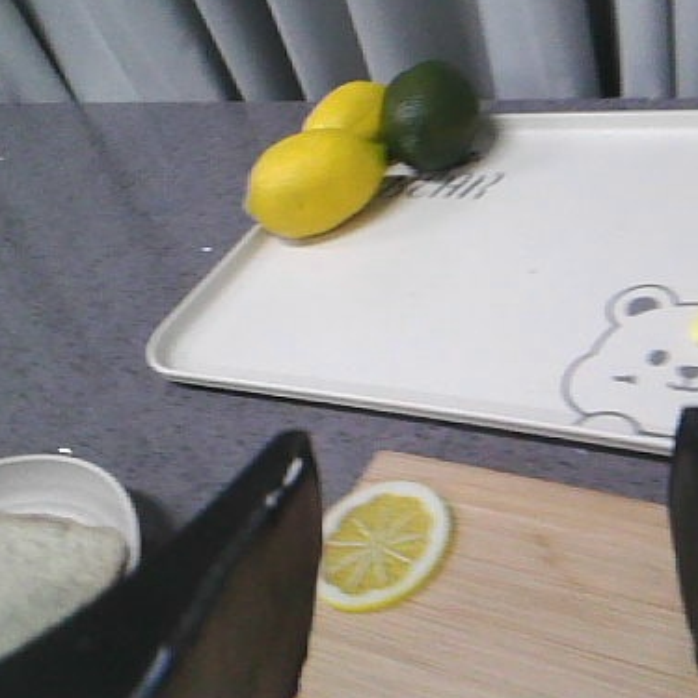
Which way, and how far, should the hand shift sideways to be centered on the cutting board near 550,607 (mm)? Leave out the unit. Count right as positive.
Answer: 20
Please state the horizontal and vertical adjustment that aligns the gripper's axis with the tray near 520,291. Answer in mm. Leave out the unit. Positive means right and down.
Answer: 14, 133
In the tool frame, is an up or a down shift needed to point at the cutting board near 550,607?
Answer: down
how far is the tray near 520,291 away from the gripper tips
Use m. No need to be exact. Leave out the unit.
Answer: 0.39
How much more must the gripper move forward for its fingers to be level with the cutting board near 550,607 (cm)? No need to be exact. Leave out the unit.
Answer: 17
